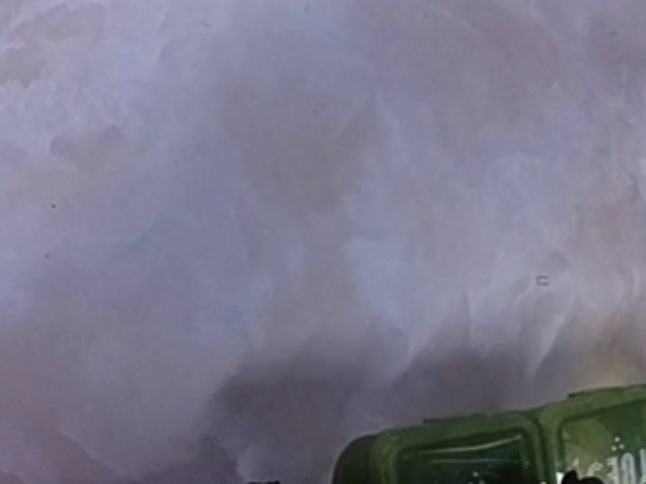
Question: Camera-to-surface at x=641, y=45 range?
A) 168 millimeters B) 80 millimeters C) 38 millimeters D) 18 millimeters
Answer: A)

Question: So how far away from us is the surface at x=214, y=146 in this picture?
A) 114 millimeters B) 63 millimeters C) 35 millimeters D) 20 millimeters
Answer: A)

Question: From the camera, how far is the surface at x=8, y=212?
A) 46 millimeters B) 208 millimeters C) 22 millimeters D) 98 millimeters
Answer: D)

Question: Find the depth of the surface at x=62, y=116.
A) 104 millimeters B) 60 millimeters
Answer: A)

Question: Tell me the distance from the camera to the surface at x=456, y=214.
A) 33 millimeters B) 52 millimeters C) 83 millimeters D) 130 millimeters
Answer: D)

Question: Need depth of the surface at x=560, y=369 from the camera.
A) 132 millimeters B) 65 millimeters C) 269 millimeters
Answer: A)

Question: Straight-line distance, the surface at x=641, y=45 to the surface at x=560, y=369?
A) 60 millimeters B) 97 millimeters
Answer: B)

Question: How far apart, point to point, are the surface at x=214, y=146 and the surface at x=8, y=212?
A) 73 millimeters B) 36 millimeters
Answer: B)

